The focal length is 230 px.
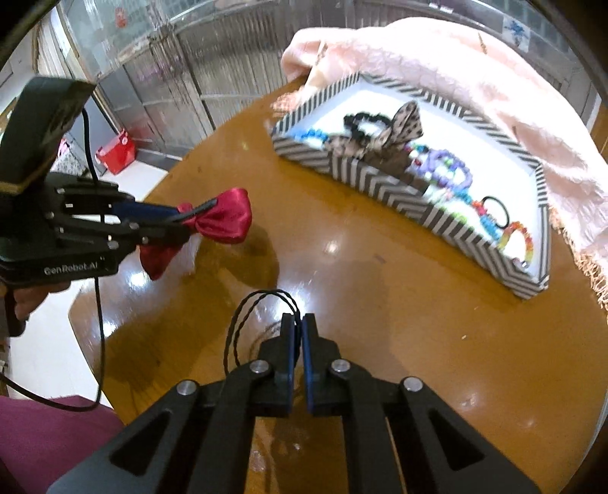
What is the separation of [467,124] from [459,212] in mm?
181

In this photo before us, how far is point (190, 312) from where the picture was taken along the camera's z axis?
0.618 ft

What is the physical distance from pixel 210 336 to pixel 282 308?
0.213 feet

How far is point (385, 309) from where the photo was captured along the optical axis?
170 mm

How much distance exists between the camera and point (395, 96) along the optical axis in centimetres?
28.1

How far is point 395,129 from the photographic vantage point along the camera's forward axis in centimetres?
20.5

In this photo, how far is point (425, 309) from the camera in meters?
0.16

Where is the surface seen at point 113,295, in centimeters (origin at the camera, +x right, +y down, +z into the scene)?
(-20.9, 4.2, 20.7)

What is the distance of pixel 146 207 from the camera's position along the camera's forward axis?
0.502 ft

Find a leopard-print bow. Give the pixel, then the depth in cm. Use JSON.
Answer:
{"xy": [403, 129], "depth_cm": 21.1}

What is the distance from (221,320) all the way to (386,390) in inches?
5.75

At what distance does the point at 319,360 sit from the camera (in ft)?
0.28

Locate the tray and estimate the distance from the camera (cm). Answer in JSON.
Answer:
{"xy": [380, 182], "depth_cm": 18.7}

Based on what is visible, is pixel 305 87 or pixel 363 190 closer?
pixel 363 190

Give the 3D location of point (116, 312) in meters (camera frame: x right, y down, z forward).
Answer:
(-0.196, 0.058, 0.197)

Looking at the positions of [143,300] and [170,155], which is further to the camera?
[170,155]

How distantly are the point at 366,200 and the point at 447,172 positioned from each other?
11.6cm

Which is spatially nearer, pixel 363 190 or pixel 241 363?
pixel 241 363

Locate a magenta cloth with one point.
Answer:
(46,437)

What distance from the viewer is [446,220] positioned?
0.539 ft
